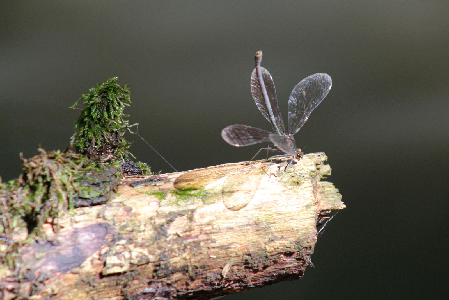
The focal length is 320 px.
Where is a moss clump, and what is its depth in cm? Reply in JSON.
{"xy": [105, 127], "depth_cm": 14.0}
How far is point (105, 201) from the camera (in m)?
0.114
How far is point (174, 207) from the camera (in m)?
0.116
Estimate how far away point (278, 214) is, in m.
0.119
